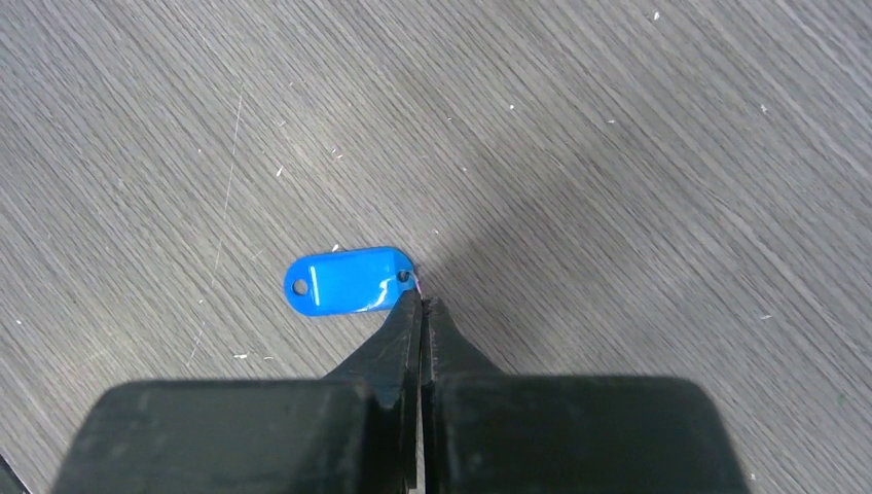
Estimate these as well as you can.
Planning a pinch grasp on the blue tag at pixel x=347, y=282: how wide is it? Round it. 2 centimetres
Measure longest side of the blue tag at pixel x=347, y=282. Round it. 5 centimetres
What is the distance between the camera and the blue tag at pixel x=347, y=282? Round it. 16 centimetres
